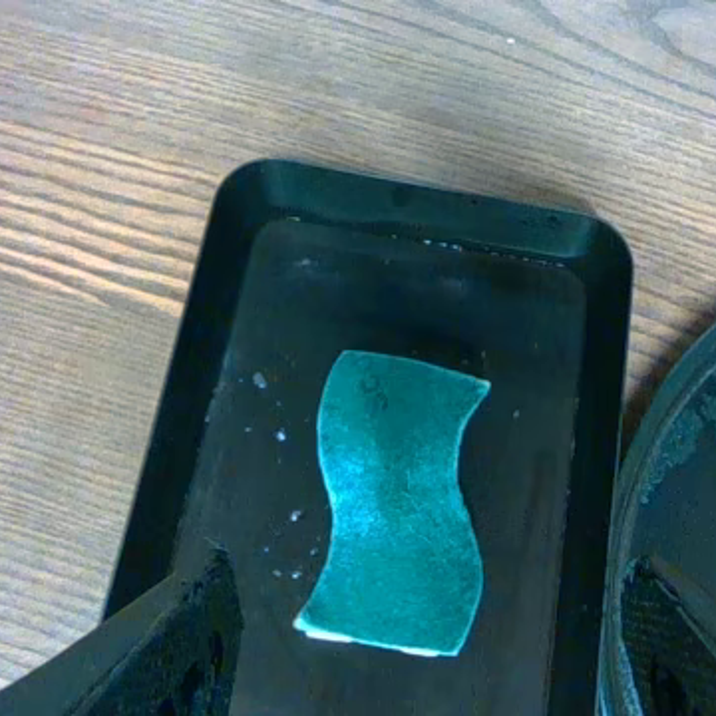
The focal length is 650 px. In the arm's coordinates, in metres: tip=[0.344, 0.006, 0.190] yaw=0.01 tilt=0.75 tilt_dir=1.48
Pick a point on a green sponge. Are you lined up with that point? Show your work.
Green sponge: at (394, 599)
Where the gripper would land if it went straight down: (389, 564)
Error right in the picture ≈ 0.002 m
Error up in the picture ≈ -0.013 m
Picture right, in the arm's axes = (cos(yaw), sin(yaw)) = (cos(0.01), sin(0.01)) = (1.000, 0.010)
Picture up, in the arm's axes = (-sin(yaw), cos(yaw)) = (-0.010, 1.000)
Move = error right × picture right + error up × picture up = 0.002 × (1.000, 0.010) + (-0.013) × (-0.010, 1.000) = (0.002, -0.013) m
Goal = tip + move = (0.344, 0.006) + (0.002, -0.013) = (0.346, -0.007) m
Length of the move = √(0.002² + (-0.013)²) = 0.013 m
Lined up (within 0.02 m)? 0.013 < 0.02, so yes
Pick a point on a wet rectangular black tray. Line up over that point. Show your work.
Wet rectangular black tray: at (474, 285)
Where the gripper would land if it went straight down: (389, 564)
Error right in the picture ≈ 0.039 m
Error up in the picture ≈ 0.131 m
Picture right, in the arm's axes = (cos(yaw), sin(yaw)) = (cos(0.01), sin(0.01)) = (1.000, 0.010)
Picture up, in the arm's axes = (-sin(yaw), cos(yaw)) = (-0.010, 1.000)
Move = error right × picture right + error up × picture up = 0.039 × (1.000, 0.010) + 0.131 × (-0.010, 1.000) = (0.038, 0.131) m
Goal = tip + move = (0.344, 0.006) + (0.038, 0.131) = (0.382, 0.137) m
Length of the move = √(0.038² + 0.131²) = 0.136 m
Lined up already (within 0.02 m)? 0.136 ≥ 0.02, so no
